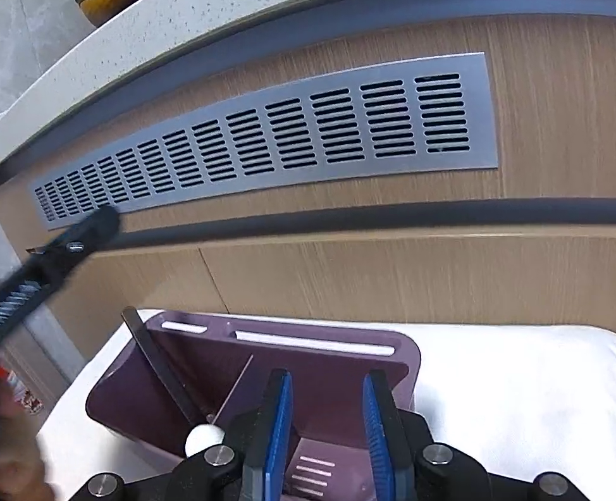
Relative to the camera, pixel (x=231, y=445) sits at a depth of 8.2 cm.
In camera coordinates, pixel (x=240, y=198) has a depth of 33.7 cm.
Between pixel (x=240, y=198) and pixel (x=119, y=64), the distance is 16.4 cm.
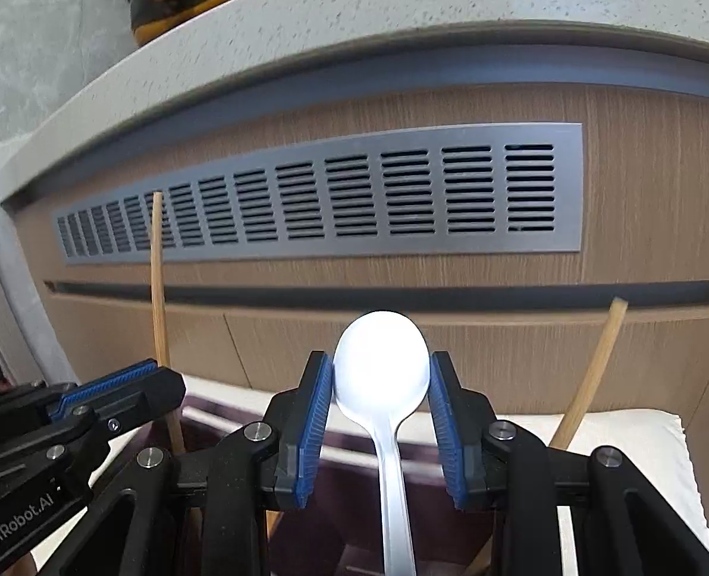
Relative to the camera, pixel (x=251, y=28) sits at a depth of 17.5 cm.
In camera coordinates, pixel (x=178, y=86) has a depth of 20.7 cm.
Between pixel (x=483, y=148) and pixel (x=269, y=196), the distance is 14.9 cm.
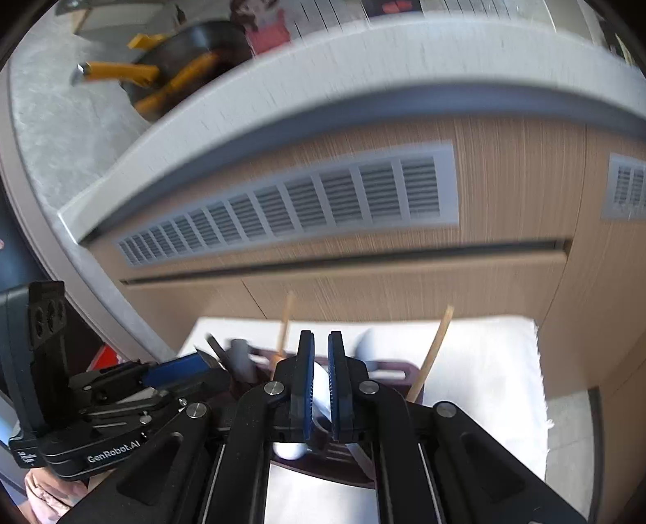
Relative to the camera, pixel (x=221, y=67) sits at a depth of 36.4 cm.
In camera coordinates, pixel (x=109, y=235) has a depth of 38.8 cm.
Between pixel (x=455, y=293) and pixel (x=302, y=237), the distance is 19.1 cm.
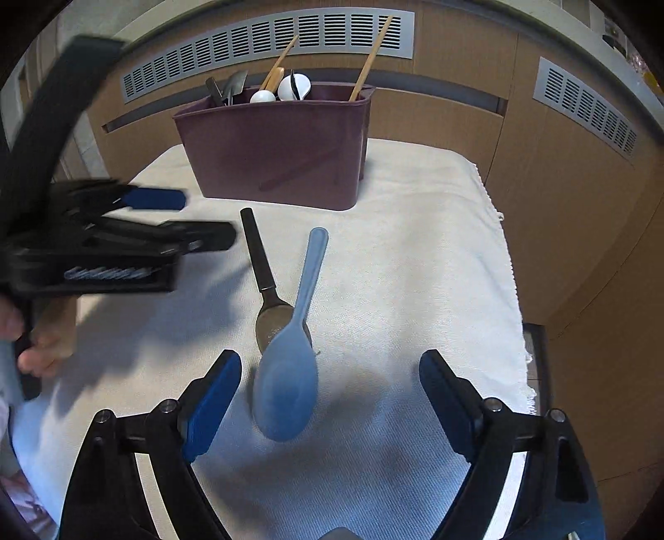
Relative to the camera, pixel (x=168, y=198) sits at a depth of 16.6 cm.
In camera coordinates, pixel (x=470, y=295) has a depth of 16.2 cm.
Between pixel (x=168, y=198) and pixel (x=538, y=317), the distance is 87.6 cm.
